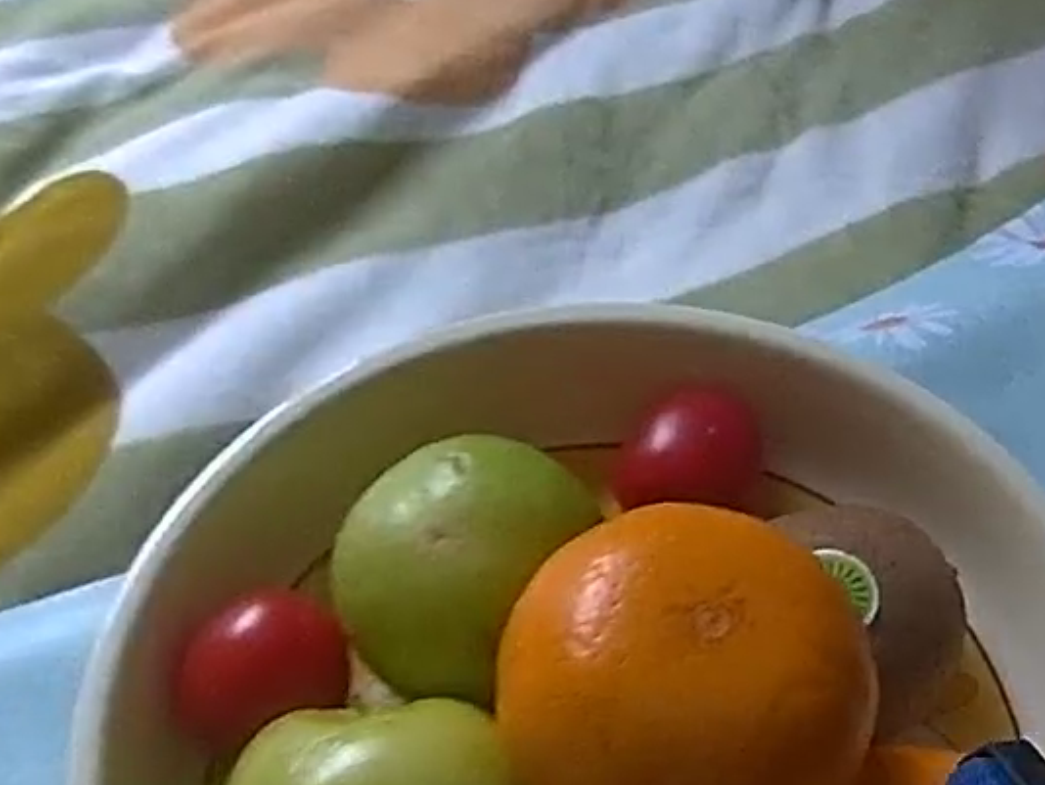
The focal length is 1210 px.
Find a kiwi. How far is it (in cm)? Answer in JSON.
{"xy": [907, 590], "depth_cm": 20.4}
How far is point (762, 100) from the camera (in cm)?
63.1
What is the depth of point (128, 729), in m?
0.202
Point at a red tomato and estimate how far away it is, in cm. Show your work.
Location: (265, 652)
Edges: (172, 703), (341, 626)
Size in the image = √((341 − 172)² + (703 − 626)²) = 186 px
Physical size ≈ 3.4 cm
Depth = focal length × physical size / size in the image = 1210 × 3.4 / 186 = 22.1 cm
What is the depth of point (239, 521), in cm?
23.0
